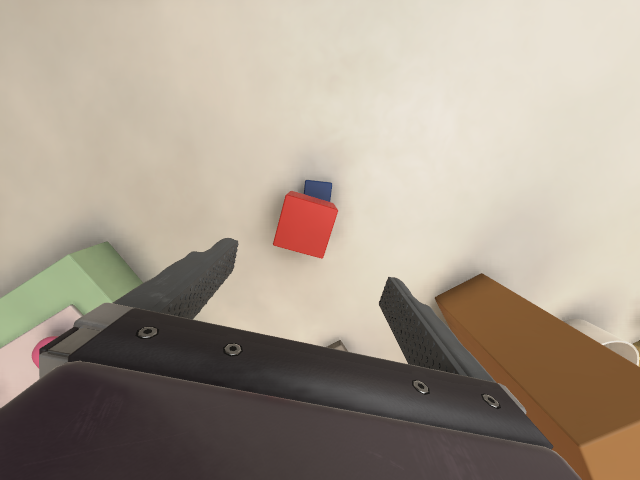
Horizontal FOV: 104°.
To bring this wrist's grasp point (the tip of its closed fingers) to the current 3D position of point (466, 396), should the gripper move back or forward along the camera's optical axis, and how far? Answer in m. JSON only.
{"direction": "back", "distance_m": 0.116}

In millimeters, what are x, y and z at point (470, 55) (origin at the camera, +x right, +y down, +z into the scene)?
(182, -224, 304)

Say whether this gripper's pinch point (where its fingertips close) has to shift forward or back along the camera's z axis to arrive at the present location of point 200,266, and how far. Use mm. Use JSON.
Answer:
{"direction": "back", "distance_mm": 61}

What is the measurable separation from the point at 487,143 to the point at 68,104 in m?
0.529

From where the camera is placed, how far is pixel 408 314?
0.468ft

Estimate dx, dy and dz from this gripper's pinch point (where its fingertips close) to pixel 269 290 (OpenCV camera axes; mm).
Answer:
(-70, 51, 193)

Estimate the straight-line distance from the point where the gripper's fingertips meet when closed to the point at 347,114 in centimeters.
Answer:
23.0

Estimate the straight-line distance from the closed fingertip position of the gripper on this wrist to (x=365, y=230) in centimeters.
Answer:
19.1

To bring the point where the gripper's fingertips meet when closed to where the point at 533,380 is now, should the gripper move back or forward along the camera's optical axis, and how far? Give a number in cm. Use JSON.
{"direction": "forward", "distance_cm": 4.1}

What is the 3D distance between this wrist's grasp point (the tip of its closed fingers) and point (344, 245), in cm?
18.4

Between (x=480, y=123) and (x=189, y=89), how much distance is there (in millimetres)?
368

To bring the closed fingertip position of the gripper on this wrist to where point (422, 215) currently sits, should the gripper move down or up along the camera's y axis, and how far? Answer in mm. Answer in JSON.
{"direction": "up", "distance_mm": 59}

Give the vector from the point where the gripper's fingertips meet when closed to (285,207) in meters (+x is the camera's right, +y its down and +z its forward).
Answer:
(-0.031, -0.060, 0.087)

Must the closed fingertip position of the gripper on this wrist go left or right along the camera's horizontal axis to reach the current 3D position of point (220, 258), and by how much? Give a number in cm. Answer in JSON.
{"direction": "left", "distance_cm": 5.0}

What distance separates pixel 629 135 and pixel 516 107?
0.164m

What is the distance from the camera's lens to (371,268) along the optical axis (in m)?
0.373

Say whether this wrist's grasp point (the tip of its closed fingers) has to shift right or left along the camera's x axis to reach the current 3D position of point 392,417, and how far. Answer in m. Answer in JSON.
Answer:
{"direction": "right", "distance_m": 0.022}

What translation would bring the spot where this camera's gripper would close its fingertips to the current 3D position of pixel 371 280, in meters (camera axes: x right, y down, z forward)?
(0.084, 0.036, 0.194)

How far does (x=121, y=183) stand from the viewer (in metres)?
0.331

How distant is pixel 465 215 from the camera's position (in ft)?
1.167
